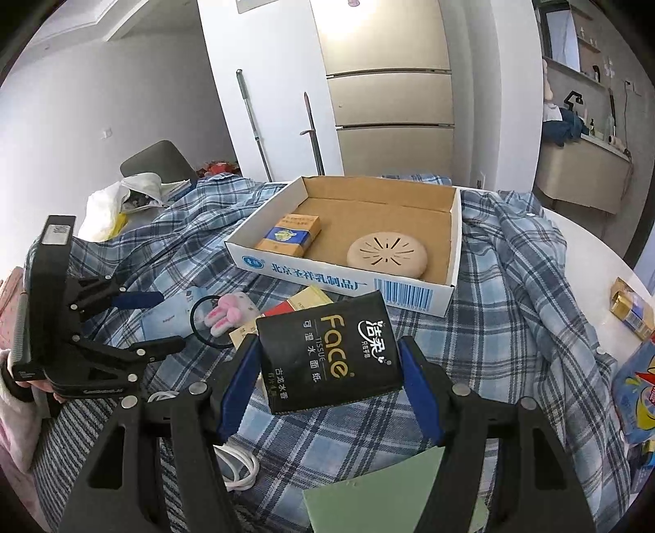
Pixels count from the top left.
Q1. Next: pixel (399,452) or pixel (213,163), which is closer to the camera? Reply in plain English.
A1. Of pixel (399,452) and pixel (213,163), the shallower in depth is pixel (399,452).

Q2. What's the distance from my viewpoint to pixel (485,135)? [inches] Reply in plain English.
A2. Measured from the camera, pixel (485,135) is 40.3 inches away.

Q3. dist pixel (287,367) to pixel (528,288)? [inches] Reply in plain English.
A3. The vector from pixel (287,367) to pixel (528,288) has a length of 8.2 inches.

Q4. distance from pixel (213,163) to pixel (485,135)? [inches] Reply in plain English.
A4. In the real scene, pixel (213,163) and pixel (485,135) are separated by 120.5 inches, point to point.

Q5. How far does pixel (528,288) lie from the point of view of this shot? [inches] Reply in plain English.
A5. In this image, the depth of pixel (528,288) is roughly 6.7 inches.

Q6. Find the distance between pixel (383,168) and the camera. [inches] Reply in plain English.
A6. Pixel (383,168) is at a depth of 42.3 inches.

